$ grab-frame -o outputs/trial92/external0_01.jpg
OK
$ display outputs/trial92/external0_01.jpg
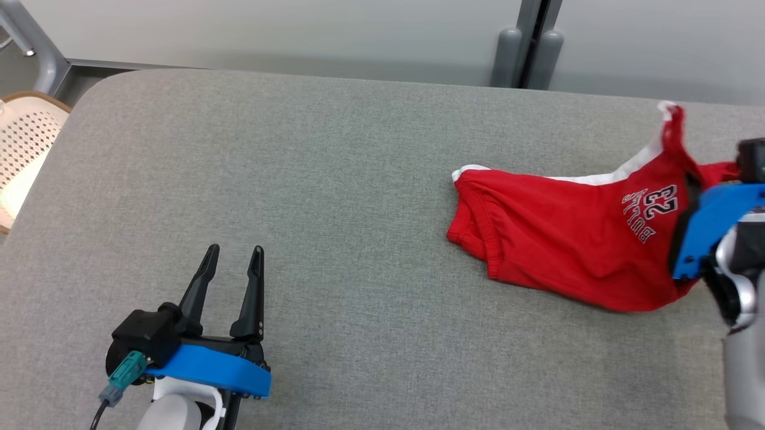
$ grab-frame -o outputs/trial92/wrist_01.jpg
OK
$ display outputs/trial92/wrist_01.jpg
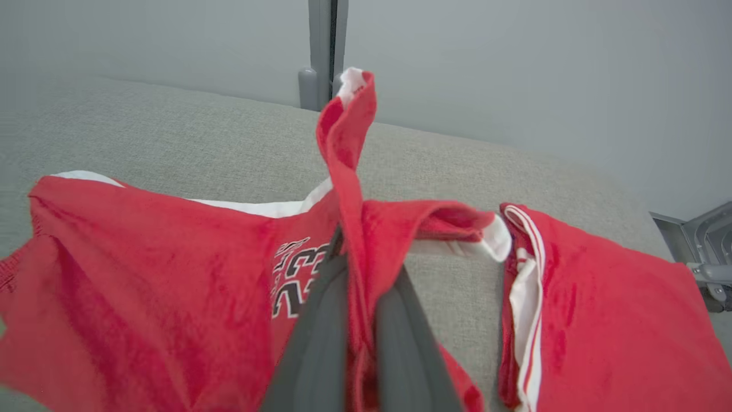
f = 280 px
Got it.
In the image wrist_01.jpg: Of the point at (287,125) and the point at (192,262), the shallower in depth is the point at (192,262).
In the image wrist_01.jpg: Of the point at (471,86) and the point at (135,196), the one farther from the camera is the point at (471,86).
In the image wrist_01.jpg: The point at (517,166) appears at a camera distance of 31.4 centimeters.
